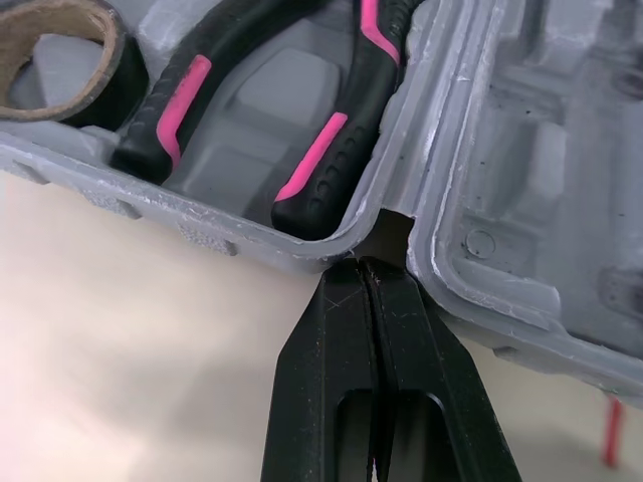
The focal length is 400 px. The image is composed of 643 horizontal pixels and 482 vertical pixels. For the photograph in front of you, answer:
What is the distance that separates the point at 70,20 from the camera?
0.356 feet

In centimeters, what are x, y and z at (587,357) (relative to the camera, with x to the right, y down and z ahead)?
(5.0, 2.2, 7.5)

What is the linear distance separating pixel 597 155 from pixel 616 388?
0.074m

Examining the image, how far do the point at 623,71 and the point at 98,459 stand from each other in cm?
20.0

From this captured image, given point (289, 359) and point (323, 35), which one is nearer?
point (289, 359)

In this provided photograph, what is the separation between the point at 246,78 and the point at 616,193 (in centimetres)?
11.6

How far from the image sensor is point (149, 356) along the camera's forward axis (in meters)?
0.111

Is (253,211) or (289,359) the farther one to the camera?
(253,211)

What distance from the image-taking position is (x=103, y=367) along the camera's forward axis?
0.109m

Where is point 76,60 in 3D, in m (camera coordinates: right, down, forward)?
(-0.069, -0.051, 0.109)

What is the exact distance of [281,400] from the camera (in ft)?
0.188

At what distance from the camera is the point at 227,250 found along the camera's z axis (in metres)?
0.092

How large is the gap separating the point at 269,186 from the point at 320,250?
35 mm

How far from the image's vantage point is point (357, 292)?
2.89 inches

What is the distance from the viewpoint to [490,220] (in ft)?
0.364

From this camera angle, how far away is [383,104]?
10.9cm

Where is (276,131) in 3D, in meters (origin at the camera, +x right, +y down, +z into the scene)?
(-0.014, -0.032, 0.114)

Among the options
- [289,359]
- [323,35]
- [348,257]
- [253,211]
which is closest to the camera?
[289,359]

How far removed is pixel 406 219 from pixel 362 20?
2.78 inches

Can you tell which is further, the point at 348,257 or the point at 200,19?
the point at 200,19

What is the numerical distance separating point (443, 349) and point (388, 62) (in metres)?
0.088

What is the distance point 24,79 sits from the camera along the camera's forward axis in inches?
4.39

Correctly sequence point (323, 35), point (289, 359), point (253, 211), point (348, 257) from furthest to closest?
1. point (323, 35)
2. point (253, 211)
3. point (348, 257)
4. point (289, 359)
